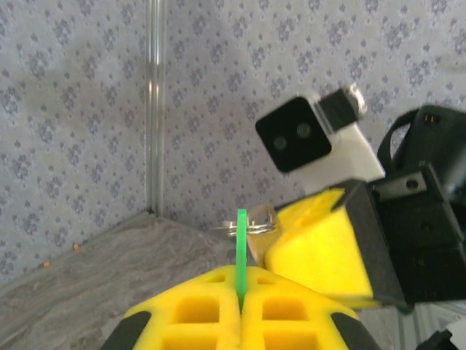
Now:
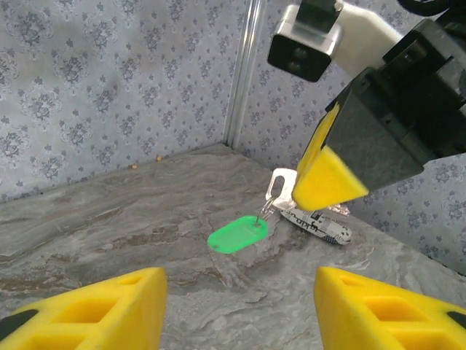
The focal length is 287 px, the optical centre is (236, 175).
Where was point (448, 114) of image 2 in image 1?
moved
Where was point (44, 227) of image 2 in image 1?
out of view
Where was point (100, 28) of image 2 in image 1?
out of view
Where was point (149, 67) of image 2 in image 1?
[47, 158]
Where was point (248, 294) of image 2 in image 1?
out of view
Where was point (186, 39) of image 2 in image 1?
[85, 123]
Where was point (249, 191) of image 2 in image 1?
[178, 263]
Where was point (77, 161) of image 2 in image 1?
out of view
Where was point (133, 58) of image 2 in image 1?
[25, 154]
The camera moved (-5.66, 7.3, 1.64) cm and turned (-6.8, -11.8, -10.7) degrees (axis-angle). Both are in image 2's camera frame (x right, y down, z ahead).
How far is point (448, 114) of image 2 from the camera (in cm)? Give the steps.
Same point in image 1: it moved, so can't triangulate
Depth by eye ≈ 14.2 cm
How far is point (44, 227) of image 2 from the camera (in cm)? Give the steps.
Same point in image 1: out of view, so can't triangulate
Depth by eye ≈ 48.6 cm
